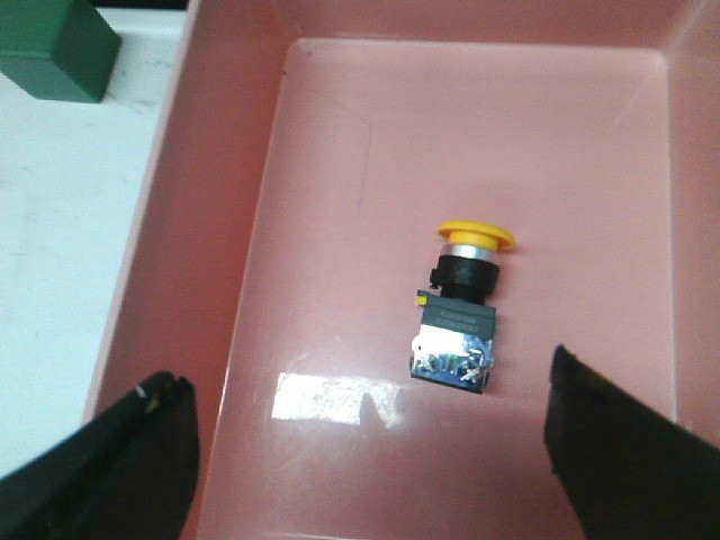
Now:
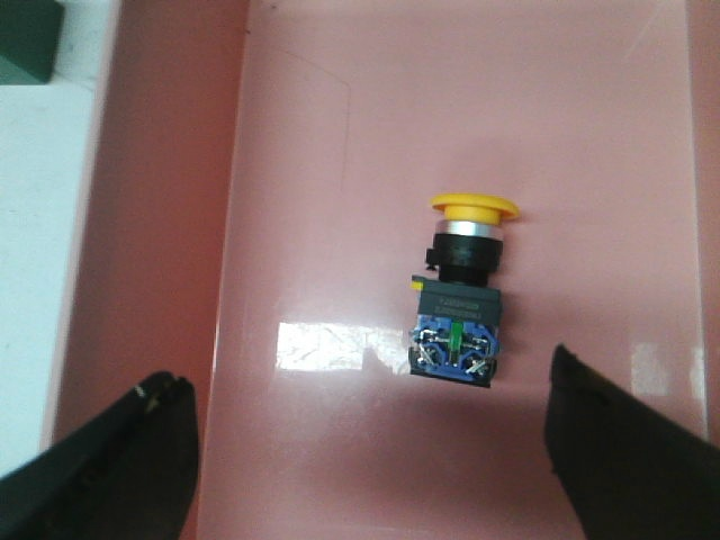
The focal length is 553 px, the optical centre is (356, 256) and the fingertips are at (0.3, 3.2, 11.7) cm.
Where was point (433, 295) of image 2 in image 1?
[435, 308]
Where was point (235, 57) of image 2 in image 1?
[272, 94]
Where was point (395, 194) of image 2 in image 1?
[406, 221]
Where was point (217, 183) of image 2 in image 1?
[247, 203]
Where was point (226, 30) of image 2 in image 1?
[267, 70]
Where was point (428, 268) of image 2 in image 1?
[431, 286]
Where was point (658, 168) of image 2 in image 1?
[640, 218]
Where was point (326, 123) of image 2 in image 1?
[348, 155]
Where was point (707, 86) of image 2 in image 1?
[684, 153]
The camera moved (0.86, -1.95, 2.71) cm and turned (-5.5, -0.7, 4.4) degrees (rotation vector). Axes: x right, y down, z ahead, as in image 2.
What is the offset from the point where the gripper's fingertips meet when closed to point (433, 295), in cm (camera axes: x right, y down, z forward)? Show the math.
Same point in image 1: (435, 308)
Lens distortion: small
Corrected for the turn = (435, 308) rotated by (5.5, 0.7, -4.4) degrees = (443, 248)
Parallax in y = 248 − 295 = -47 px
Pixels from centre = 248 − 256 = -8 px
Depth = (focal length × move down − pixels from centre × move ahead) / parallax = (553 × (-1.95) − (-8) × 2.71) / (-47) = (-1078.35 − (-21.68)) / (-47) = -1056.67 / (-47) = 22.5 cm
Right of the camera = (x − centre x) × depth / focal length = (433 − 356) × 22.5 / 553 = 3.1 cm
Down from the camera = (y − centre y) × depth / focal length = (295 − 256) × 22.5 / 553 = 1.6 cm
From the fingertips = (right, down, depth) − fingertips = (3.1, 1.6, 22.5) − (0.3, 3.2, 11.7) = (2.8, -1.6, 10.8) cm
Between the fingers? no
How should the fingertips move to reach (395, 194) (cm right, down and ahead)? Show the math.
Same point in image 1: (406, 221)
Lens distortion: small
Corrected for the turn = (406, 221) rotated by (5.5, 0.7, -4.4) degrees = (408, 163)
Parallax in y = 163 − 194 = -31 px
Pixels from centre = 163 − 256 = -93 px
Depth = (focal length × move down − pixels from centre × move ahead) / parallax = (553 × (-1.95) − (-93) × 2.71) / (-31) = (-1078.35 − (-252.03)) / (-31) = -826.32 / (-31) = 26.7 cm
Right of the camera = (x − centre x) × depth / focal length = (395 − 356) × 26.7 / 553 = 1.9 cm
Down from the camera = (y − centre y) × depth / focal length = (194 − 256) × 26.7 / 553 = -3.0 cm
From the fingertips = (right, down, depth) − fingertips = (1.9, -3.0, 26.7) − (0.3, 3.2, 11.7) = (1.6, -6.2, 15.0) cm
Between the fingers? no
